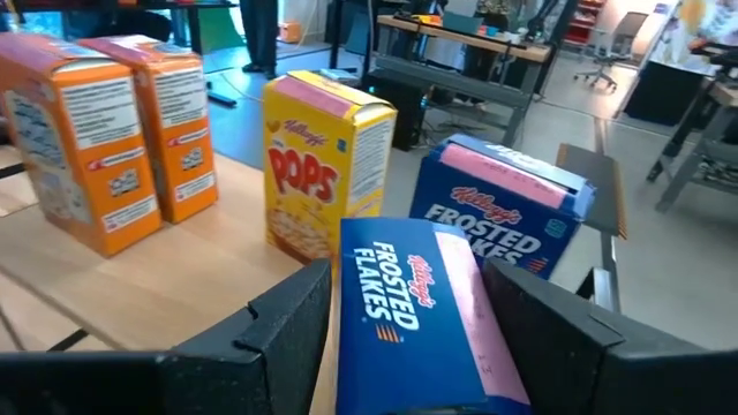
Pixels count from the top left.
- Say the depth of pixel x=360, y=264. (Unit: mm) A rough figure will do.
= 103
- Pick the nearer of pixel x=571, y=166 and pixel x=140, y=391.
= pixel x=140, y=391
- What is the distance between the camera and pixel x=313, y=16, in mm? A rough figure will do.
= 4698
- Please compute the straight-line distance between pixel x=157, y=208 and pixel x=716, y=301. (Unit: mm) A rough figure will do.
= 2602
